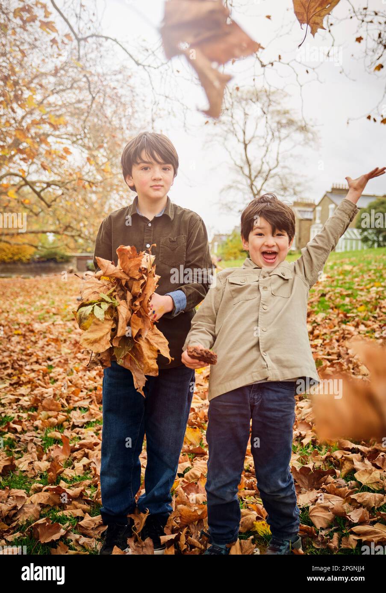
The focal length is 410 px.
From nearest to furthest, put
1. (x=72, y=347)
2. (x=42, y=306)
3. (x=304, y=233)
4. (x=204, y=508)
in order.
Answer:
(x=204, y=508) → (x=72, y=347) → (x=42, y=306) → (x=304, y=233)

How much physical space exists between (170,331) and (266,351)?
1.71 feet

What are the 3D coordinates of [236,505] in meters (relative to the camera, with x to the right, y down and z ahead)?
(0.20, 0.98, 1.92)

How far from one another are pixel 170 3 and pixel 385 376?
12.8 feet

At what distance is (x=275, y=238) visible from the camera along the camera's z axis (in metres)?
2.04

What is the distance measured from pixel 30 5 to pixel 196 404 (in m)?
5.67

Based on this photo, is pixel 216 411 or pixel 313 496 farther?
pixel 313 496

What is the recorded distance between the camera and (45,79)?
8.95 m

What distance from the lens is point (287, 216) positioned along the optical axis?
2.03 metres

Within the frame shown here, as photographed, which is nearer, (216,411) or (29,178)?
(216,411)

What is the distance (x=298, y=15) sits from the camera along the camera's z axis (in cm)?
277

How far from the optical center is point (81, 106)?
9766 mm

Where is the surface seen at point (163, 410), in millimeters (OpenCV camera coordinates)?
(-157, 601, 2150)

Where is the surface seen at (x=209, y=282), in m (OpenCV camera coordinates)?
(0.09, -0.08, 2.21)

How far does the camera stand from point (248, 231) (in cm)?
210

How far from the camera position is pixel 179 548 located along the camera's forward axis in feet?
6.94

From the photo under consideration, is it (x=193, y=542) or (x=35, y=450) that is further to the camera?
(x=35, y=450)

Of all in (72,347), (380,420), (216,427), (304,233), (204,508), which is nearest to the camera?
(216,427)

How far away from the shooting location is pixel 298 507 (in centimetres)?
230

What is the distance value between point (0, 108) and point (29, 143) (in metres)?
0.98

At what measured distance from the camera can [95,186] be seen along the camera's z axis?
898cm

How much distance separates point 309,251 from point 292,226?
0.15 m

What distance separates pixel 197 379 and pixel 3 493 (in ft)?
8.42
